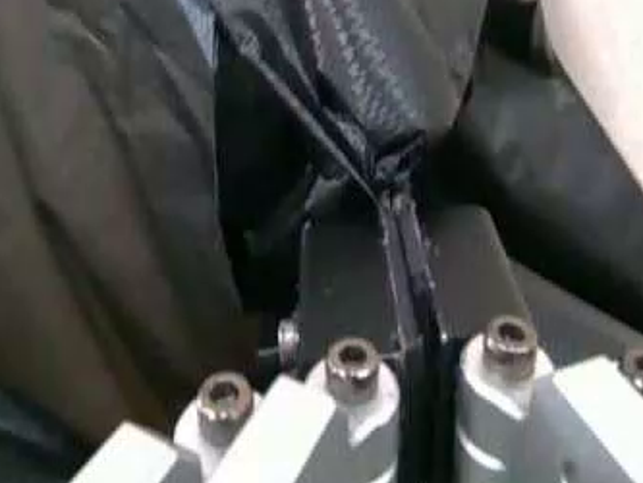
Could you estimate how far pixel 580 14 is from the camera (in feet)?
1.119

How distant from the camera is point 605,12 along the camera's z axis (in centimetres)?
33.7

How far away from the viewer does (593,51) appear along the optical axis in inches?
13.70

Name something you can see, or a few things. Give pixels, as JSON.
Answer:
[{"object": "garbage bag", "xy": [89, 105]}]

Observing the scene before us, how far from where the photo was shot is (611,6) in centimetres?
33.4
